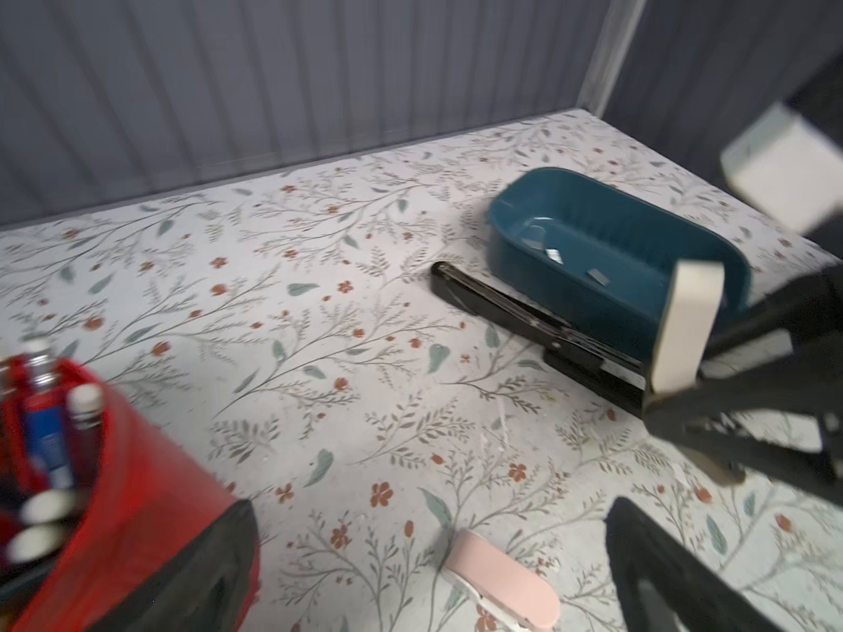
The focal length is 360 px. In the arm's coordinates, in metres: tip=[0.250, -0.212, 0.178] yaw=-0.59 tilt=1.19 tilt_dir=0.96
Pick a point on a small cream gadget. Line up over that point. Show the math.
Small cream gadget: pixel (511, 593)
Going straight down, the gripper lands at: (413, 597)
Offset right in the image ≈ 0.054 m
Offset up in the image ≈ -0.003 m
Image right, in the arm's axes = (cos(yaw), sin(yaw)) = (cos(-0.59), sin(-0.59)) = (0.831, -0.556)
Image up, in the arm's axes = (-sin(yaw), cos(yaw)) = (0.556, 0.831)
Move = offset right * image right + offset up * image up = 0.054 * (0.831, -0.556) + (-0.003) * (0.556, 0.831) = (0.043, -0.033) m
Goal = tip + move = (0.250, -0.212) + (0.043, -0.033) = (0.293, -0.245) m
Length of the move = sqrt(0.043^2 + (-0.033)^2) = 0.054 m
Lined up already (within 0.02 m)? 0.054 >= 0.02, so no
